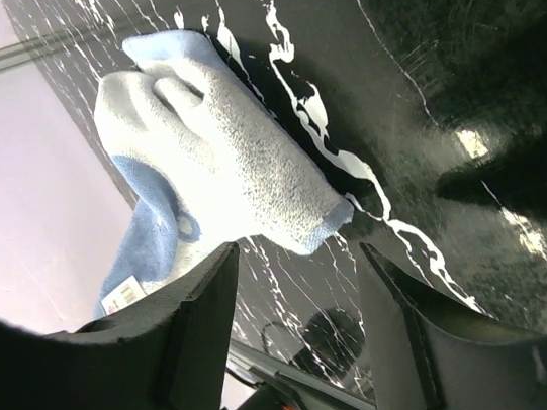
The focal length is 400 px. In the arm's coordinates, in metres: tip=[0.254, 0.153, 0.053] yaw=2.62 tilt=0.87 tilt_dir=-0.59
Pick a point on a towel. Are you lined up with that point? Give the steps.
Towel: at (170, 132)
Where the gripper would land, going straight down: (375, 196)
Offset right in the picture ≈ -0.134 m
Offset up in the picture ≈ -0.025 m (measured parallel to the ground, though from here the point appears above the landing spot)
Picture right, in the arm's axes = (cos(yaw), sin(yaw)) = (cos(2.62), sin(2.62)) = (-0.867, 0.498)
Picture up, in the arm's axes = (-sin(yaw), cos(yaw)) = (-0.498, -0.867)
Move = offset right × picture right + offset up × picture up = -0.134 × (-0.867, 0.498) + (-0.025) × (-0.498, -0.867) = (0.129, -0.045) m
New position = tip + move = (0.254, 0.153) + (0.129, -0.045) = (0.383, 0.108) m
Length of the move = √(0.129² + (-0.045)²) = 0.137 m
Lined up (within 0.02 m)? 0.137 ≥ 0.02, so no
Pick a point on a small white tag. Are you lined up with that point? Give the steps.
Small white tag: at (127, 292)
Where the gripper would land, going straight down: (375, 196)
Offset right in the picture ≈ -0.195 m
Offset up in the picture ≈ -0.218 m
Picture right, in the arm's axes = (cos(yaw), sin(yaw)) = (cos(2.62), sin(2.62)) = (-0.867, 0.498)
Picture up, in the arm's axes = (-sin(yaw), cos(yaw)) = (-0.498, -0.867)
Move = offset right × picture right + offset up × picture up = -0.195 × (-0.867, 0.498) + (-0.218) × (-0.498, -0.867) = (0.278, 0.092) m
New position = tip + move = (0.254, 0.153) + (0.278, 0.092) = (0.532, 0.245) m
Length of the move = √(0.278² + 0.092²) = 0.293 m
Lined up (within 0.02 m)? 0.293 ≥ 0.02, so no
